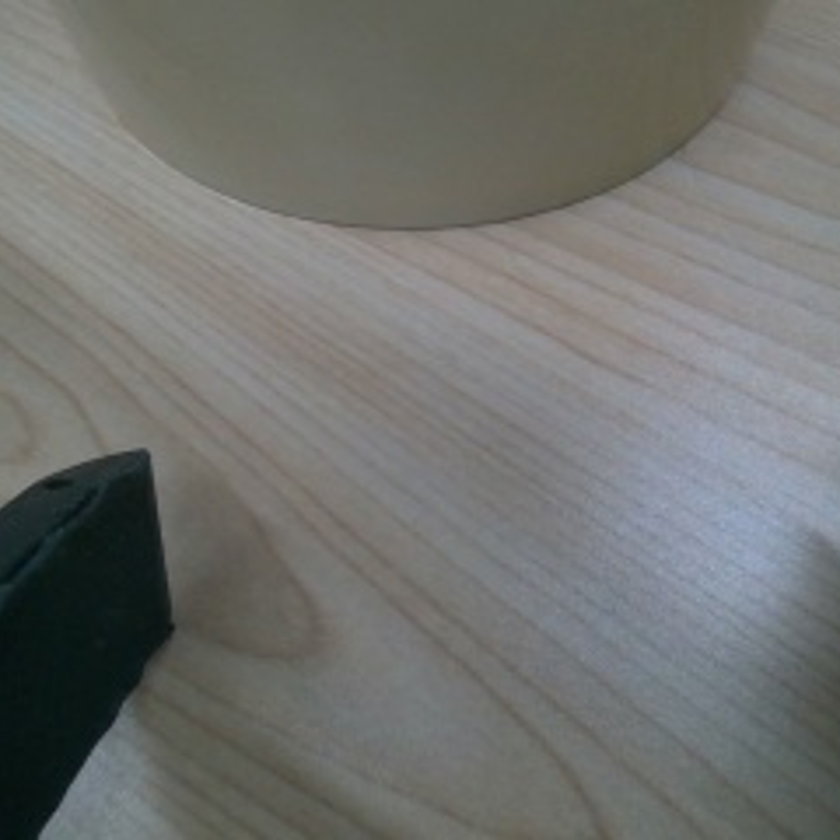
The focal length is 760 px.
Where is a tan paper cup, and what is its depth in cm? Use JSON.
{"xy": [362, 113], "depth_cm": 10.5}
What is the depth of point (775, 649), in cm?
9.4
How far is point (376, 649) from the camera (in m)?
0.09
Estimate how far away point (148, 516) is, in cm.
7.8
